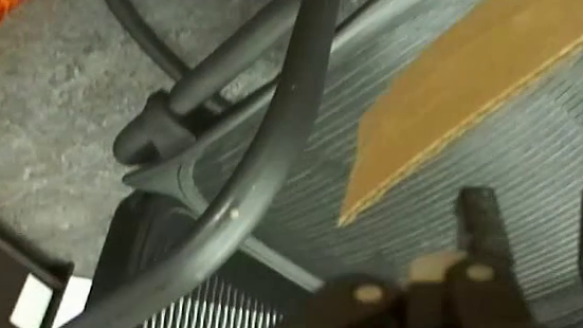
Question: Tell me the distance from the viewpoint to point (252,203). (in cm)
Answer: 43.6 centimeters

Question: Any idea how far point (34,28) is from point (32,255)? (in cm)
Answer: 58.1 centimeters

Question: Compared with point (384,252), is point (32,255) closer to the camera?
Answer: no

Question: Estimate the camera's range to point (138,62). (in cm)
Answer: 124.5 centimeters

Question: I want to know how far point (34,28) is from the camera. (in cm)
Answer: 121.9 centimeters

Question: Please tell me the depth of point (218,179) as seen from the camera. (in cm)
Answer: 74.4 centimeters

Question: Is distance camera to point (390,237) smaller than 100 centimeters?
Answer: yes

